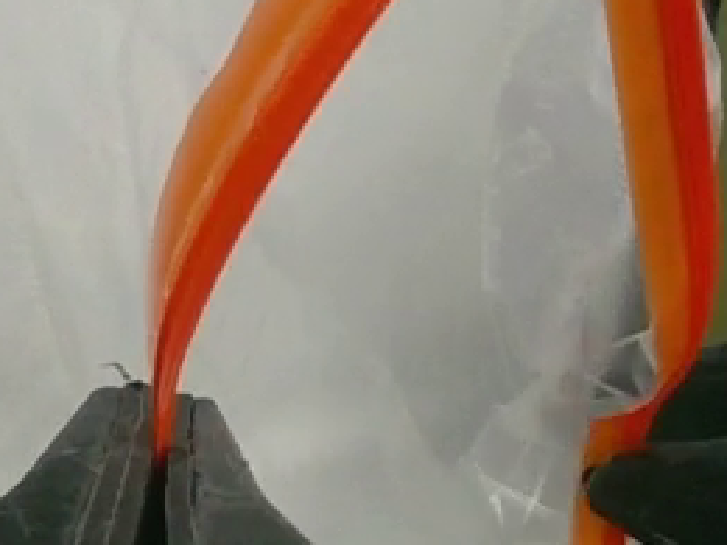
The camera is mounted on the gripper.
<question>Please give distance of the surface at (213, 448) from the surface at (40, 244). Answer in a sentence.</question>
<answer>The surface at (213, 448) and the surface at (40, 244) sit about 26.5 centimetres from each other.</answer>
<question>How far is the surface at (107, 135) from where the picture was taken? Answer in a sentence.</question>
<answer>In camera coordinates, the surface at (107, 135) has a depth of 39.1 centimetres.</answer>
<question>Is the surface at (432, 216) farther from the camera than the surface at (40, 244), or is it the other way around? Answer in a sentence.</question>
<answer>From the camera's viewpoint, the farther of the surface at (432, 216) and the surface at (40, 244) is the surface at (432, 216).</answer>
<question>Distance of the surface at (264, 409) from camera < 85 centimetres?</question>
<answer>Yes.</answer>
